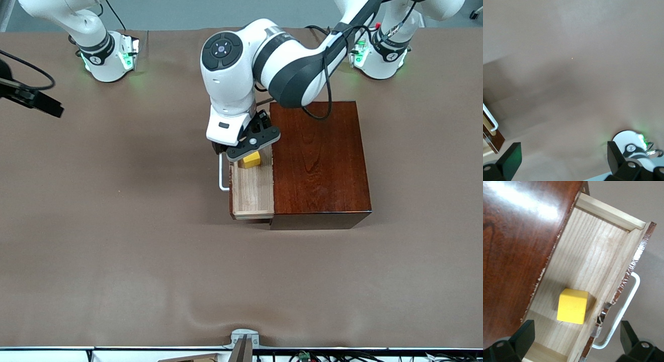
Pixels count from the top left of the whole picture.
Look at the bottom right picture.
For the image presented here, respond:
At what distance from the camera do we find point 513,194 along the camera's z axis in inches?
8.47

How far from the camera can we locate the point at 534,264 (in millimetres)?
221

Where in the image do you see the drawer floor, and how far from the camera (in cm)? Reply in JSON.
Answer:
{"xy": [597, 256], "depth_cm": 29.1}

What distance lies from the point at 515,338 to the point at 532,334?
3.3 cm

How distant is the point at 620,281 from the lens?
0.736 feet

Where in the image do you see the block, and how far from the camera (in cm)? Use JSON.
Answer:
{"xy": [573, 306], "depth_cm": 25.8}

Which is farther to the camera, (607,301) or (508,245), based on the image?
(607,301)

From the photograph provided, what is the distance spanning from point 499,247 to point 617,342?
39.7 centimetres

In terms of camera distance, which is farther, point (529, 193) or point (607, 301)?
point (607, 301)

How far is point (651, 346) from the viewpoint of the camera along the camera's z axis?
3.83 inches

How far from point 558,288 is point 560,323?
0.252ft

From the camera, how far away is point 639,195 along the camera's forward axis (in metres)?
0.38

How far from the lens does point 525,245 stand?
220 millimetres

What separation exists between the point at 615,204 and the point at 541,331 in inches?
14.51

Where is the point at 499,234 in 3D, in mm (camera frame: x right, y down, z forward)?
(-109, -55, 225)

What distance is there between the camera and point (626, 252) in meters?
0.24

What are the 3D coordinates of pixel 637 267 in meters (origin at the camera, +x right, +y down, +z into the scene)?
(0.178, -0.010, 0.393)

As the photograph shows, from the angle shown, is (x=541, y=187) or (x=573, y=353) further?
(x=573, y=353)

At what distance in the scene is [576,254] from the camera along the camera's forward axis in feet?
0.97
